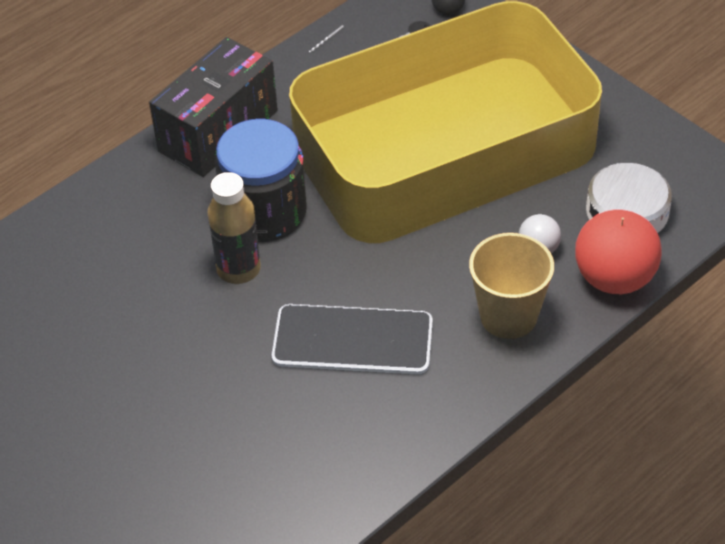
(1) Need depth of the surface at (311, 82) from the camera. (in m) Number only.
Solution: 1.75
(2) the depth at the phone located at (352, 339)? (in m) Number only.
Solution: 1.60
(3) I want to know how far the surface at (645, 198) is from the camera. (in m) Number only.
Solution: 1.67
